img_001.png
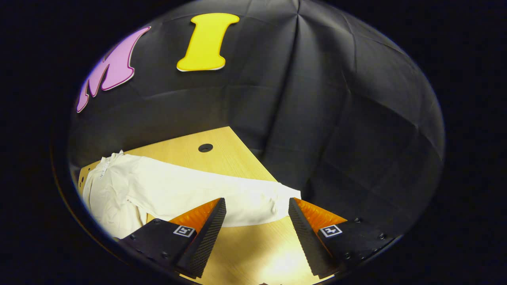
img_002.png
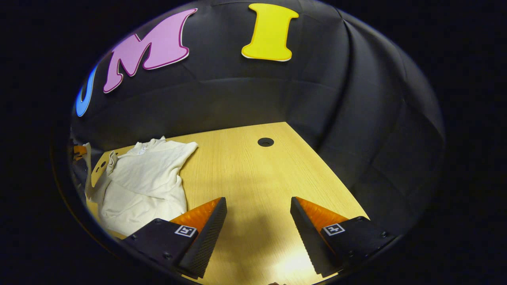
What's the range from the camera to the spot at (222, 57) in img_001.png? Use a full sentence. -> The spot at (222, 57) in img_001.png appears at a camera distance of 33.6cm.
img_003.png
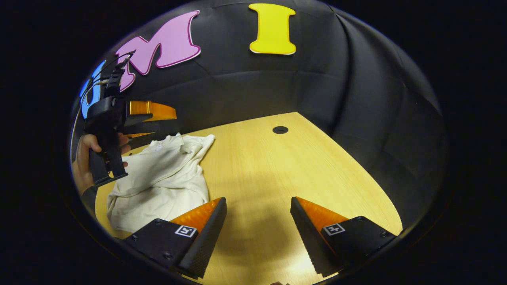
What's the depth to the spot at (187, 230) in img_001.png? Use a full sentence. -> The estimated depth of the spot at (187, 230) in img_001.png from the camera is 6.5cm.
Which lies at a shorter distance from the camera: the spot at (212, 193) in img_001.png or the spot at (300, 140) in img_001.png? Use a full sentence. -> Comparing the spot at (212, 193) in img_001.png and the spot at (300, 140) in img_001.png, the smaller distance from the camera belongs to the spot at (212, 193) in img_001.png.
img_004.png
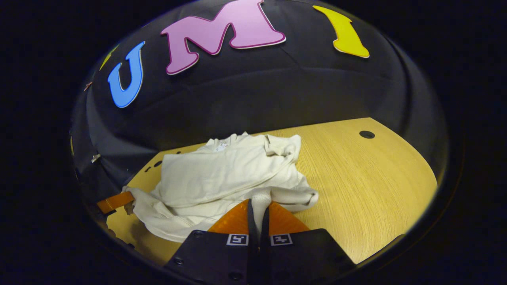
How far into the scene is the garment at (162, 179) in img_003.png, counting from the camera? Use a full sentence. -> The estimated depth of the garment at (162, 179) in img_003.png from the camera is 27.0cm.
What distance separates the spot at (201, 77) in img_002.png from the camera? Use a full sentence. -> In camera coordinates, the spot at (201, 77) in img_002.png has a depth of 31.6cm.
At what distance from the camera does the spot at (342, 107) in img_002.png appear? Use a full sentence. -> The photo places the spot at (342, 107) in img_002.png at a depth of 43.2cm.
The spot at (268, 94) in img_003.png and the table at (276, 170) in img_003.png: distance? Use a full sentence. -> A string stretched from the spot at (268, 94) in img_003.png to the table at (276, 170) in img_003.png would measure 34.0cm.
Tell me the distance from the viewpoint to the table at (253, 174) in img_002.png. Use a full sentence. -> The table at (253, 174) in img_002.png is at a depth of 32.2cm.
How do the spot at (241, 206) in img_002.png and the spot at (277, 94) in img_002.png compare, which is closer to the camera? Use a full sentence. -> Of the spot at (241, 206) in img_002.png and the spot at (277, 94) in img_002.png, the shallower in depth is the spot at (241, 206) in img_002.png.
